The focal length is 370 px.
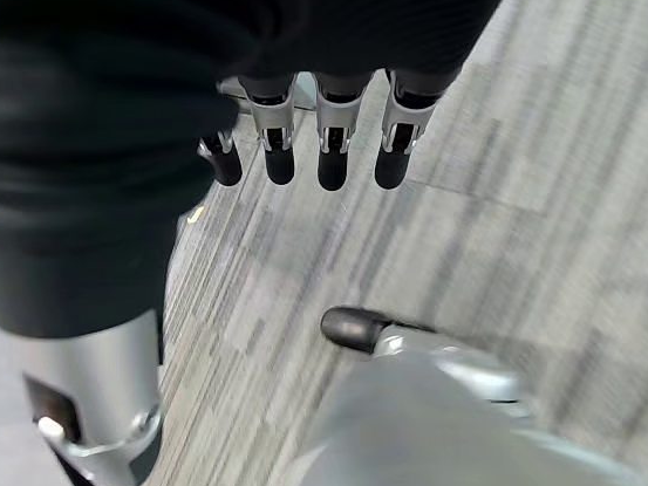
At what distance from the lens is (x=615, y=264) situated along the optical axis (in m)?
0.506

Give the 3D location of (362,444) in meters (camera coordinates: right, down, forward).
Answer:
(0.023, 0.119, 0.213)

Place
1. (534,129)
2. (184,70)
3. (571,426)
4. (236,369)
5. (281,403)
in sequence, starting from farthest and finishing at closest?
(236,369) → (281,403) → (534,129) → (571,426) → (184,70)

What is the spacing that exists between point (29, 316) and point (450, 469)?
0.194 meters

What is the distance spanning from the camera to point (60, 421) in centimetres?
6.7

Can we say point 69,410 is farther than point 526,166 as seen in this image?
No

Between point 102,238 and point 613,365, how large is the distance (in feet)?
1.982

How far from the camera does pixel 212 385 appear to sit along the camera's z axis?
2.720 ft

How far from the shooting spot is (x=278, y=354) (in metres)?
0.741

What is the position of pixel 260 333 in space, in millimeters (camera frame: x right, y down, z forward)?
(-136, 194, 780)

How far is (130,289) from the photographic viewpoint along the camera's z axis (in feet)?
0.224

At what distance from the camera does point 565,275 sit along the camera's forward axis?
531mm

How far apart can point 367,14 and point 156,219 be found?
54 mm

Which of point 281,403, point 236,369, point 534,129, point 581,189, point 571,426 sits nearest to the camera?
point 571,426

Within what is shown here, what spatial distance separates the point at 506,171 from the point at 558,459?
1.616ft

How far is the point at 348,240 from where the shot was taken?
716 mm

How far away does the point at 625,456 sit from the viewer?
17.79 inches

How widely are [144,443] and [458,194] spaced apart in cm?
62.2

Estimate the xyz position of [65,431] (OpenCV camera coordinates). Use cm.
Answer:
(-5.0, 3.7, 6.7)

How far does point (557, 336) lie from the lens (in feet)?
1.698

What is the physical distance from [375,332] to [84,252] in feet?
1.866

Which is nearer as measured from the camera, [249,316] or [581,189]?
[581,189]

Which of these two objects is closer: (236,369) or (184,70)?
(184,70)
